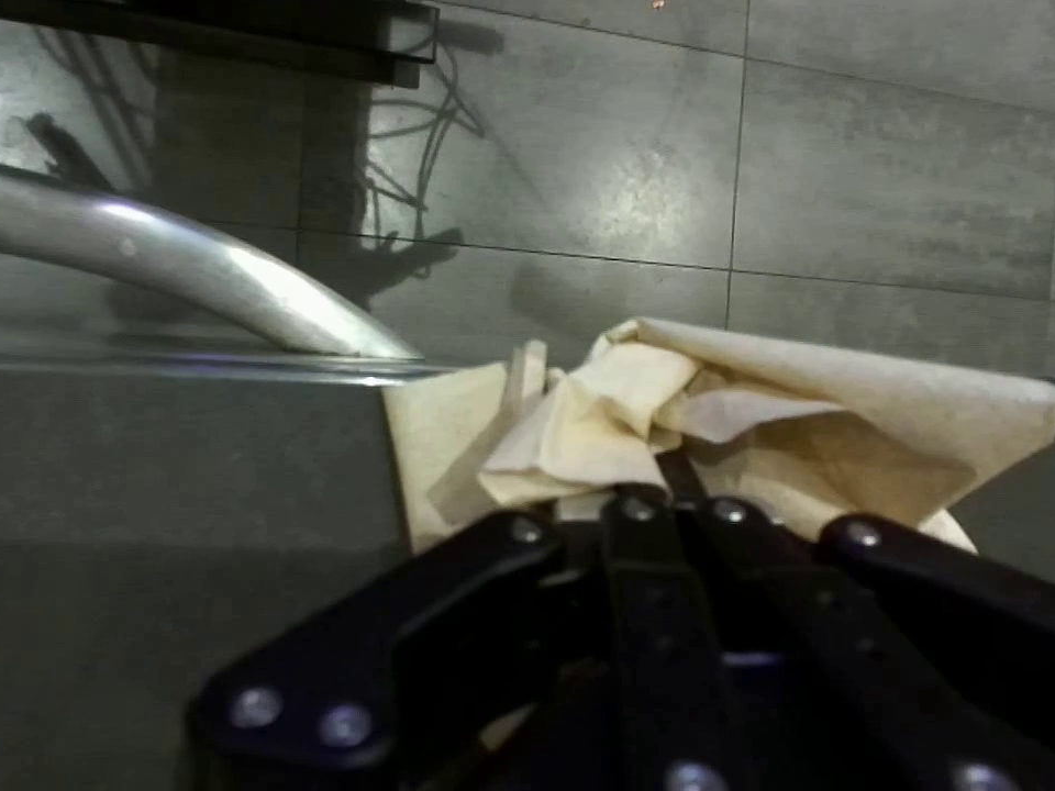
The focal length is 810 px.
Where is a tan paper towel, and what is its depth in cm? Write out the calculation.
Pixel: (830, 432)
Edges: (391, 430), (1054, 435)
Size in pixels = sqrt((1054 - 391)**2 + (435 - 430)**2) = 663 px
Actual size ~ 11.9 cm
Distance = focal length * actual size / size in pixels = 810 * 11.9 / 663 = 14.5 cm
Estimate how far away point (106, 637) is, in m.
0.15
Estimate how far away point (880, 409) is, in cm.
14.3
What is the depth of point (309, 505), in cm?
16.0
